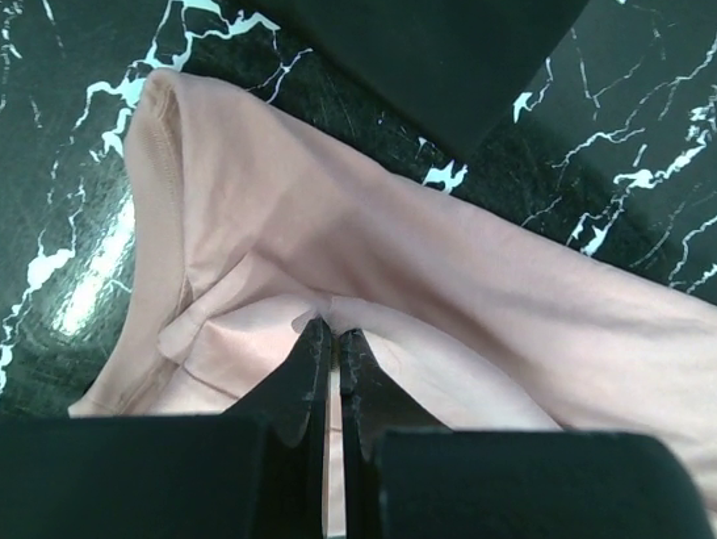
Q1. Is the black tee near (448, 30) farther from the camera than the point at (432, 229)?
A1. No

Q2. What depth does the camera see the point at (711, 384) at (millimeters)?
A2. Approx. 303 millimeters

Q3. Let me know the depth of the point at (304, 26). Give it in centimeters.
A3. Approx. 21.2 centimeters

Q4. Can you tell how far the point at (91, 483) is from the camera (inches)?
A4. Approx. 1.2 inches

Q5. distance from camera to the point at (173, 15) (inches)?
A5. Approx. 8.4 inches

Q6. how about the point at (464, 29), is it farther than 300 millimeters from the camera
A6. No

